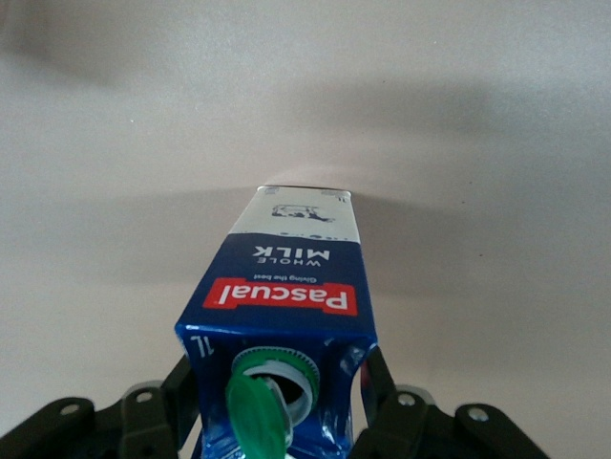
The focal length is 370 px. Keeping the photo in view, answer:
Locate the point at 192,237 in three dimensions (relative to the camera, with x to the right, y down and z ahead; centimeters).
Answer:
(-10.0, 0.3, 31.9)

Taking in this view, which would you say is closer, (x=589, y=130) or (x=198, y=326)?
(x=198, y=326)

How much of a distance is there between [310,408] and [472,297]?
253 mm

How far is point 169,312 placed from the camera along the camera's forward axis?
348mm

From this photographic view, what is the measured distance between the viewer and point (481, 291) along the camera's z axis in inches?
12.97

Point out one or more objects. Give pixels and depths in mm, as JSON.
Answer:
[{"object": "milk", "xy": [287, 277], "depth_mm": 157}]

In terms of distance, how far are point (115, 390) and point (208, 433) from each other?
31.8 centimetres

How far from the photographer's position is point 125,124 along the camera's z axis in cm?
28.5

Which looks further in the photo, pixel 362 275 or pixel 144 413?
pixel 362 275

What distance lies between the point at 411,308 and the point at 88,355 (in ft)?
1.063

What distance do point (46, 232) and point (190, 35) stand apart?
211 millimetres

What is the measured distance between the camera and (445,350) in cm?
35.5

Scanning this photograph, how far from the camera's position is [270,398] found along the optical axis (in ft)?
0.369

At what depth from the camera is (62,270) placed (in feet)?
1.100

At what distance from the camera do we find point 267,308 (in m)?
0.136

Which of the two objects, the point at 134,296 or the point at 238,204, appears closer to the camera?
the point at 238,204

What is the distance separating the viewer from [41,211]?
315mm

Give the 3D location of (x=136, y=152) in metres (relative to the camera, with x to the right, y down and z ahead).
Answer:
(-0.137, -0.064, 0.293)
